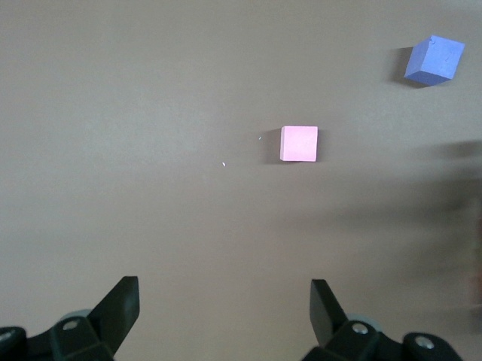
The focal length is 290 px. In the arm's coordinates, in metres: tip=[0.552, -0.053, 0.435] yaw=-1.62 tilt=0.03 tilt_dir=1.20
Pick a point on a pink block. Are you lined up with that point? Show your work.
Pink block: at (298, 139)
Spot straight below the gripper: (245, 197)
Gap right in the picture ≈ 0.100 m
Gap up in the picture ≈ 0.112 m
Picture right, in the arm's axes = (cos(yaw), sin(yaw)) = (cos(-1.62), sin(-1.62)) = (-0.049, -0.999)
Picture up, in the arm's axes = (-sin(yaw), cos(yaw)) = (0.999, -0.049)
Move = gap right × picture right + gap up × picture up = 0.100 × (-0.049, -0.999) + 0.112 × (0.999, -0.049) = (0.107, -0.105) m
New position = tip + move = (0.552, -0.053) + (0.107, -0.105) = (0.659, -0.158) m
Distance to move = √(0.107² + (-0.105)²) = 0.150 m
Lined up (within 0.02 m)? 0.150 ≥ 0.02, so no
